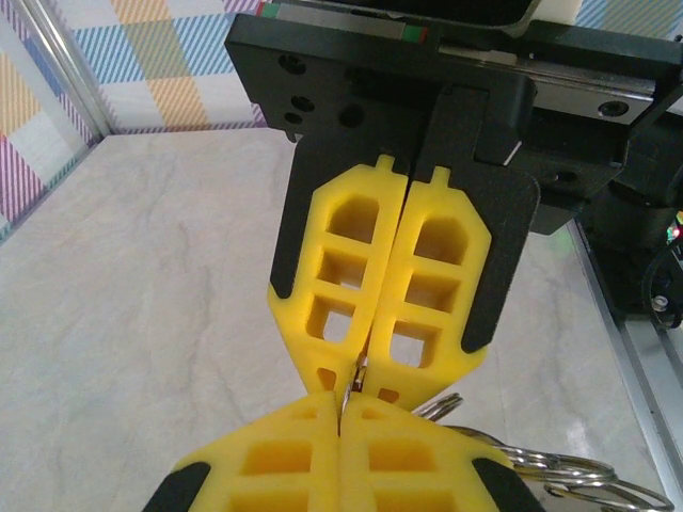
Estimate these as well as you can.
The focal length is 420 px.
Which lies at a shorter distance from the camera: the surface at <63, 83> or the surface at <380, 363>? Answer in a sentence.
The surface at <380, 363> is closer.
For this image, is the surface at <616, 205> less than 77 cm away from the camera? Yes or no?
Yes
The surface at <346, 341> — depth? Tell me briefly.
Roughly 9.4 cm from the viewpoint.
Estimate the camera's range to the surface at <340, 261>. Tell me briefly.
About 9.8 cm from the camera.
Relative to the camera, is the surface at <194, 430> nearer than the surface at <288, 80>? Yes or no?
No
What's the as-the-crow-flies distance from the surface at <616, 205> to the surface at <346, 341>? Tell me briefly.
38.8 cm
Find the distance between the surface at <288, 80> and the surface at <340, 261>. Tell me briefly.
Close to 4.7 cm.
